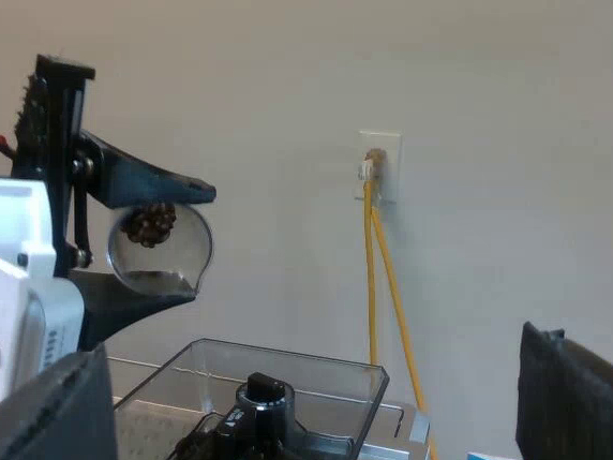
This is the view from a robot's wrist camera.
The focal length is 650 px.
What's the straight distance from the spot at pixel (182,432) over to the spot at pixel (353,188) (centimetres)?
~77.1 centimetres
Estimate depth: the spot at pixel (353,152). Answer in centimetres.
~112.2 centimetres
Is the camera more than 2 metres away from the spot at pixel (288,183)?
nope
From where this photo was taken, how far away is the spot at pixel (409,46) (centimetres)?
~104.8 centimetres
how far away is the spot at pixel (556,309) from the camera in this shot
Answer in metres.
~1.088 metres
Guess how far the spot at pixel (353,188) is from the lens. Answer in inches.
~44.8 inches
